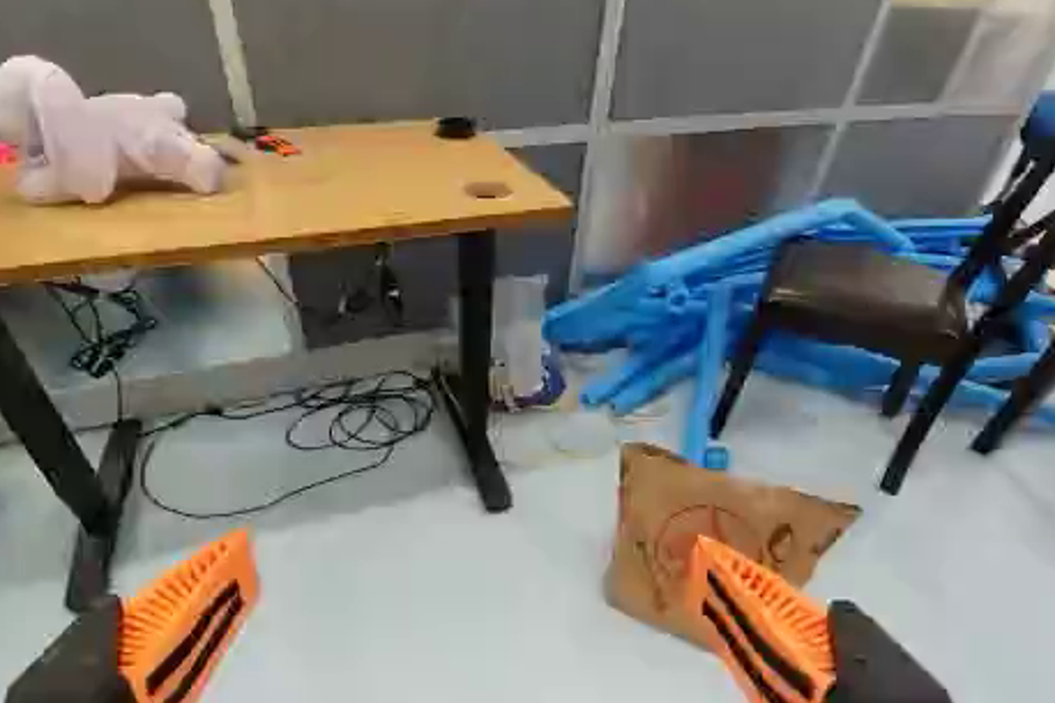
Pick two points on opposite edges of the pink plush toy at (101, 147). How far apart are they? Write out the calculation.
True span ~ 16.8 cm
Edge pixels: (87, 201), (117, 92)
Apparent span = sqrt((117 - 87)**2 + (201 - 92)**2) = 113 px
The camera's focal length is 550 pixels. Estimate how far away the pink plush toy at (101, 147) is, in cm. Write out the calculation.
Depth = focal length * true span / apparent span = 550 * 16.8 / 113 = 81.8 cm
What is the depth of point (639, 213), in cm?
164.8
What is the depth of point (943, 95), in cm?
172.7
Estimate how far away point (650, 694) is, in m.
0.994
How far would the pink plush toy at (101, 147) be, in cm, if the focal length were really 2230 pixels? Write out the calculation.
Depth = focal length * true span / apparent span = 2230 * 16.8 / 113 = 331.5 cm
